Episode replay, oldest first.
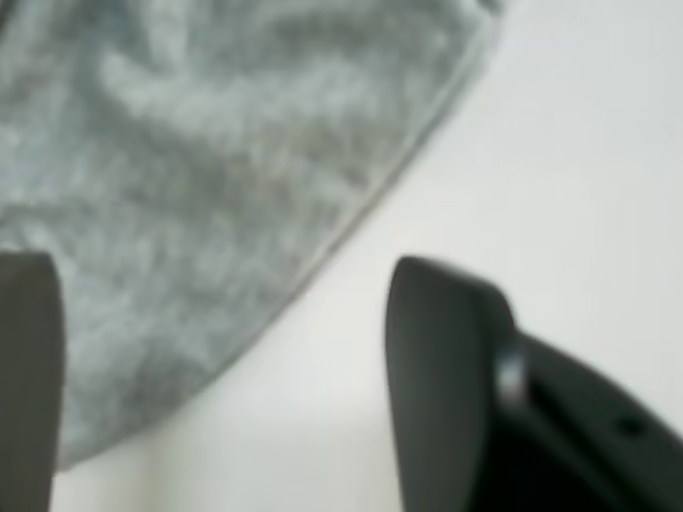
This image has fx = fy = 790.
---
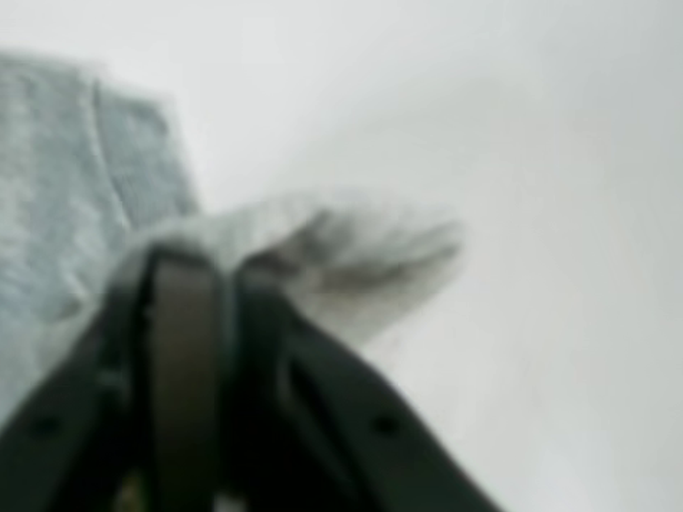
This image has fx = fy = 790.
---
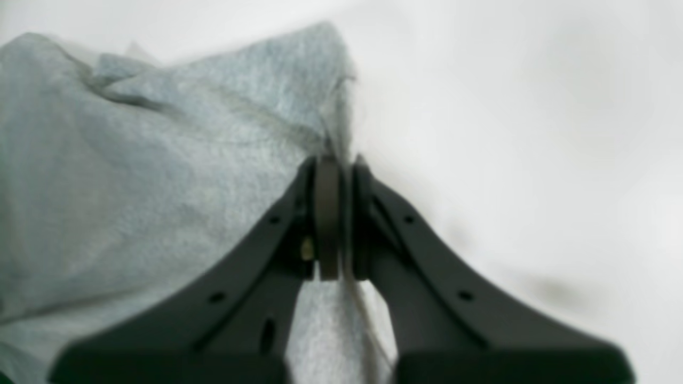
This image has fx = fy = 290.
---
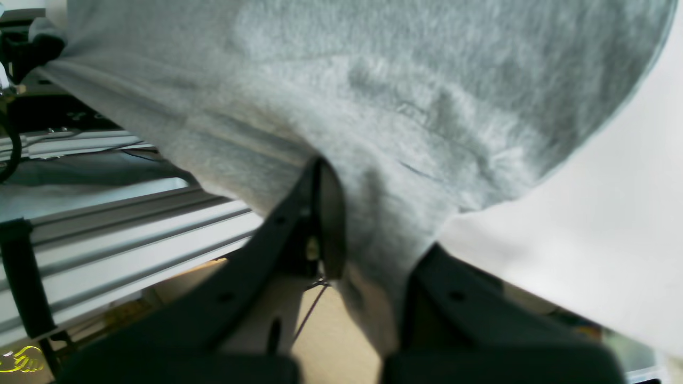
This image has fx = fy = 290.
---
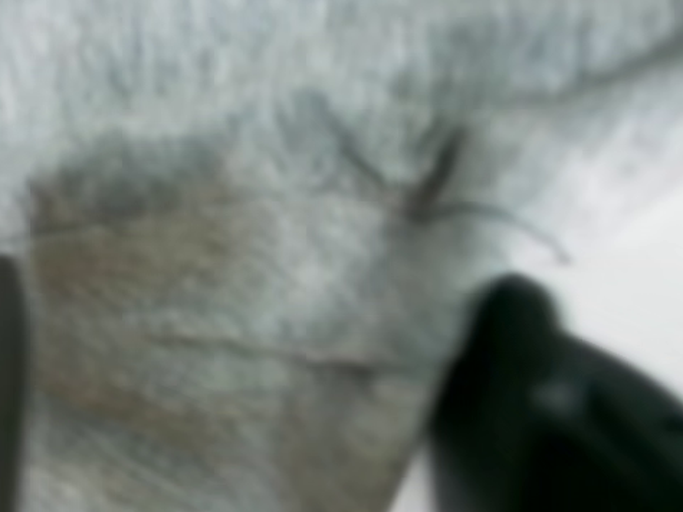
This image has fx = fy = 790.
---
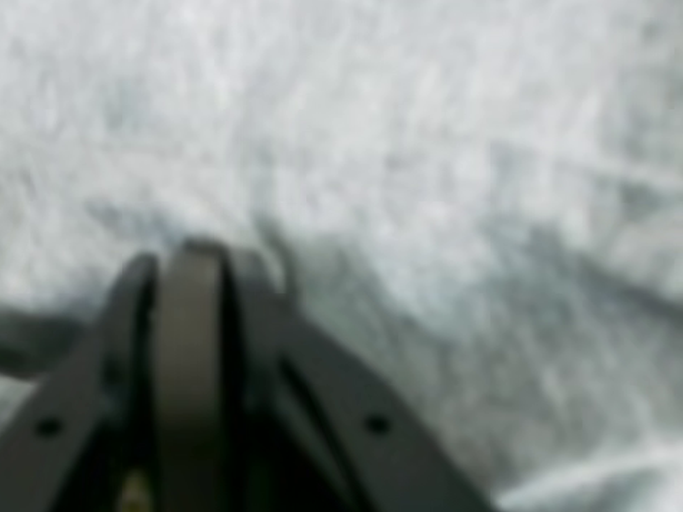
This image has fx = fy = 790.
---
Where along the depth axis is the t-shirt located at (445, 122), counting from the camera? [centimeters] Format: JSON {"result_cm": 11.6}
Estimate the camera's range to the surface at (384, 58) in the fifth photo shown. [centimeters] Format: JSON {"result_cm": 10.6}
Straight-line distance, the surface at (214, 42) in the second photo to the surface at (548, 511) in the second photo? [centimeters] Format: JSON {"result_cm": 16.9}
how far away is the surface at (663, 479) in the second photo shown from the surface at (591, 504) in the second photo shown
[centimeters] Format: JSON {"result_cm": 1.7}
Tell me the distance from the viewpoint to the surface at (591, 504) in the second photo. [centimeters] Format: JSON {"result_cm": 20.5}
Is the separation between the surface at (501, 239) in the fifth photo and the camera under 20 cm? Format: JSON {"result": true}
